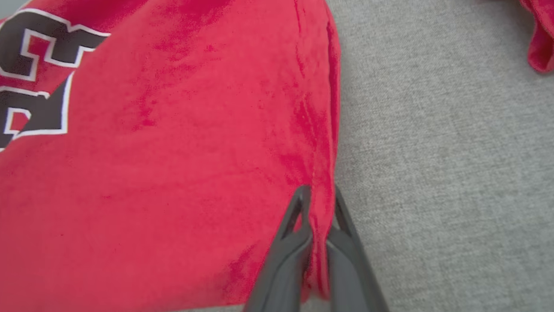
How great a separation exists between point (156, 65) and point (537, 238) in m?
0.18

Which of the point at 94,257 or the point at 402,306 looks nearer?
the point at 402,306

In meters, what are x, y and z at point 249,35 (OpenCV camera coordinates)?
(-0.015, -0.065, 0.158)

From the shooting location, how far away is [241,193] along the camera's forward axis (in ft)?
0.39

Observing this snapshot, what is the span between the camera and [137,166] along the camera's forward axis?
137 millimetres

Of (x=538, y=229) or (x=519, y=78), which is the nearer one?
(x=538, y=229)

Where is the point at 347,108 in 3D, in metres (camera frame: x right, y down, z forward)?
(0.032, -0.022, 0.131)

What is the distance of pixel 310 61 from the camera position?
0.13m

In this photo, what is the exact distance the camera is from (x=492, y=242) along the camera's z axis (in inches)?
3.63

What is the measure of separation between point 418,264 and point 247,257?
59 millimetres

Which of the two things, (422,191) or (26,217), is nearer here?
(422,191)

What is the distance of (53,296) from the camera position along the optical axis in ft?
0.41

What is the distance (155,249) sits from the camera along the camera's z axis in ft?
0.39

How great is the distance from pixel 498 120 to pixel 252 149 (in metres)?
0.10

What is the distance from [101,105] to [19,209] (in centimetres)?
5.9

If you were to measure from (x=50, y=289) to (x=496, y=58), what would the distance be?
21.3 centimetres

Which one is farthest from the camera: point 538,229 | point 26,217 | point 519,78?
point 26,217

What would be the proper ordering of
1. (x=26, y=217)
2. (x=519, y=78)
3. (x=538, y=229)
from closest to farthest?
1. (x=538, y=229)
2. (x=519, y=78)
3. (x=26, y=217)

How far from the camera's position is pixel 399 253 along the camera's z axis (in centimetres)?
9.9

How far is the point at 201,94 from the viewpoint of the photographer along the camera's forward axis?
0.15 meters

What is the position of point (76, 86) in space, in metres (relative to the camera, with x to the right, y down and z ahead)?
(-0.102, -0.036, 0.159)

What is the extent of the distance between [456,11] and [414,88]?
58 millimetres

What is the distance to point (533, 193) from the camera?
94 mm
